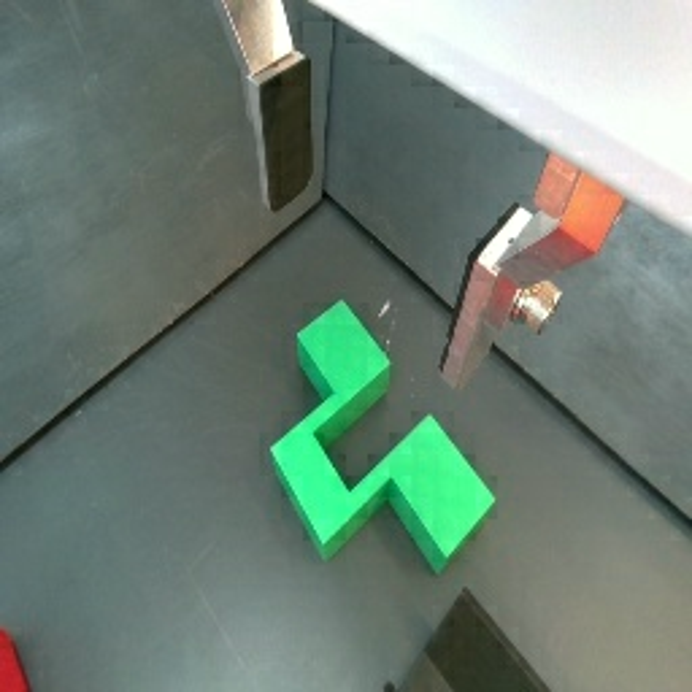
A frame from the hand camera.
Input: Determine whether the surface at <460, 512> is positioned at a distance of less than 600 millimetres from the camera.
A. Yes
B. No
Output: A
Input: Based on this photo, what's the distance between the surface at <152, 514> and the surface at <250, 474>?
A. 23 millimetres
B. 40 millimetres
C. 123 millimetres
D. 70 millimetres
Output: D
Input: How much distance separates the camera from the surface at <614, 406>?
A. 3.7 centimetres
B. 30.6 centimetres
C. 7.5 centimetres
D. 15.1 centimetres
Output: B
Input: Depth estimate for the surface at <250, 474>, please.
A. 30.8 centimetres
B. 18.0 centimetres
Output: A
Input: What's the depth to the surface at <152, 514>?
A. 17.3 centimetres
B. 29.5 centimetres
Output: B
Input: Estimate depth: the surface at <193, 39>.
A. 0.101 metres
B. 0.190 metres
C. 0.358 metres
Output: C
